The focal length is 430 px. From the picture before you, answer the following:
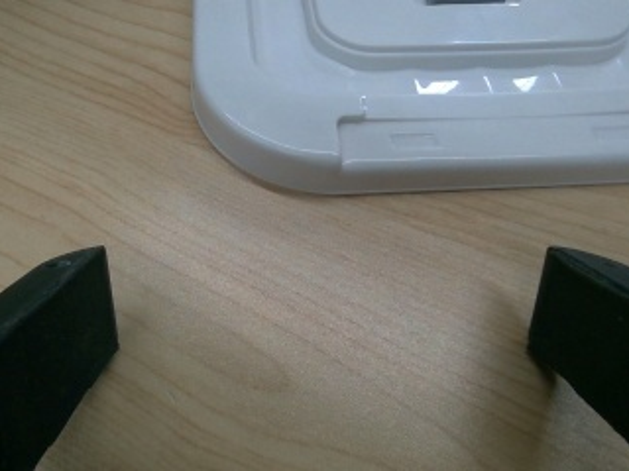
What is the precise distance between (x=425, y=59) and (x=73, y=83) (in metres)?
0.106

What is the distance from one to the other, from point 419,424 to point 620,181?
0.086 meters

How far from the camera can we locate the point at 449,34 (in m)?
0.128

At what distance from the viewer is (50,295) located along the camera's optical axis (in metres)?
0.059

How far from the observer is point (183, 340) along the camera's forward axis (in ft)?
0.307

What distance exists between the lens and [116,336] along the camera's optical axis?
8.9cm

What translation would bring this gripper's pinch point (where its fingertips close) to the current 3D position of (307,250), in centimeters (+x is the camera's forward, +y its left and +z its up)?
(-0.7, 0.3, 0.3)

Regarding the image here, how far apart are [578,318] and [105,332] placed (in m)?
0.083

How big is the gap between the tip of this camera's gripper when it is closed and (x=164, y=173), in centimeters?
4.8

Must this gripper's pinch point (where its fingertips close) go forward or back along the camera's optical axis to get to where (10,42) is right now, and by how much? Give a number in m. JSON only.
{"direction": "forward", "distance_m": 0.020}

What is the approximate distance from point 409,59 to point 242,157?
0.057 metres

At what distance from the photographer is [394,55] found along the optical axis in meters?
0.124

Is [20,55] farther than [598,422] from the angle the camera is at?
Yes

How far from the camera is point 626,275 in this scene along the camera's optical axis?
0.073 meters

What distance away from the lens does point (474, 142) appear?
11.2 cm

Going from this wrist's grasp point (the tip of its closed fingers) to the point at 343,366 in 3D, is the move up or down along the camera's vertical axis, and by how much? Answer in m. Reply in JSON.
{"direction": "down", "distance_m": 0.022}

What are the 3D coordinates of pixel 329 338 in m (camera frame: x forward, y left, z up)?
(0.096, -0.003, -0.023)

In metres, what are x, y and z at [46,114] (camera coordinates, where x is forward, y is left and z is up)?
(0.120, 0.079, 0.036)

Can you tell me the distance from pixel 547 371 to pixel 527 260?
1.05 inches

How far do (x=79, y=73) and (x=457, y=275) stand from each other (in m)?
0.125

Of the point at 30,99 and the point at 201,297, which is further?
the point at 30,99

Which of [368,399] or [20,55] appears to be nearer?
[368,399]

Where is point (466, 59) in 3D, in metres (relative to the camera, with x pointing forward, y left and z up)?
(0.126, -0.044, 0.051)

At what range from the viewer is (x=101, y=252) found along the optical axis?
0.073 meters

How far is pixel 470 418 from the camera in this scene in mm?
90
